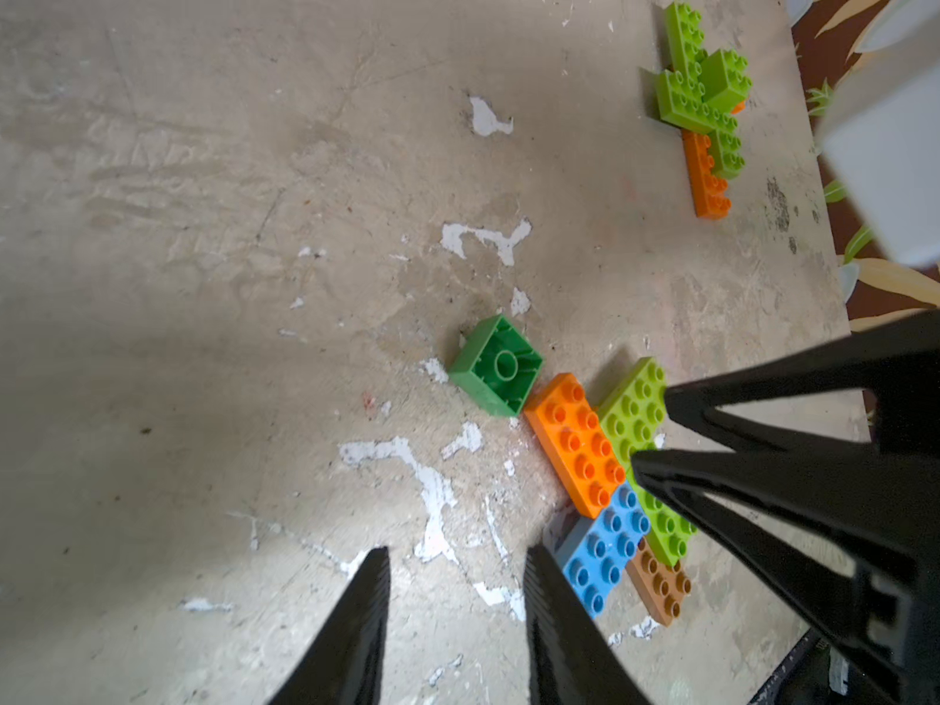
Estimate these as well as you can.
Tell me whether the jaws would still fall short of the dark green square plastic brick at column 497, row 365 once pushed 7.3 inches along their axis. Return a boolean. false
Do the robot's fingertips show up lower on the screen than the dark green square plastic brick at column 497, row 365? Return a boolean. true
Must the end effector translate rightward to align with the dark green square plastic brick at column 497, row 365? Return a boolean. true
